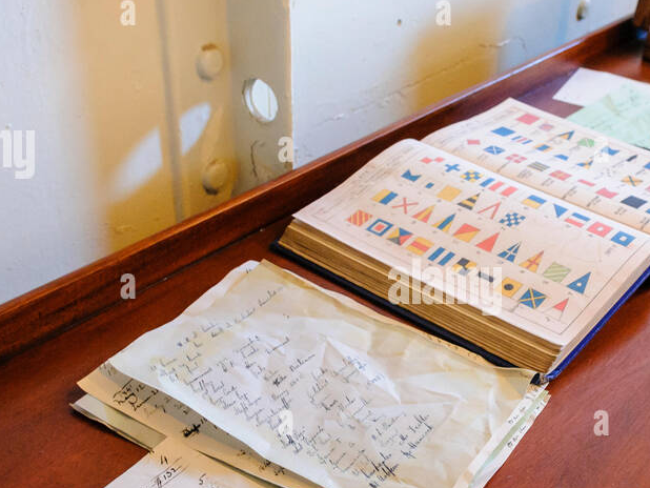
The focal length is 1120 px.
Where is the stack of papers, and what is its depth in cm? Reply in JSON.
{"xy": [321, 405], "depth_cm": 57.7}
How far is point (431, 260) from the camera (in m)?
0.674
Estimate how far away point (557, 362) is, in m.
0.620
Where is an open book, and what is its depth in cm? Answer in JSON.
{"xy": [513, 231], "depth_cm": 68.8}
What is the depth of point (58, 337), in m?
0.609
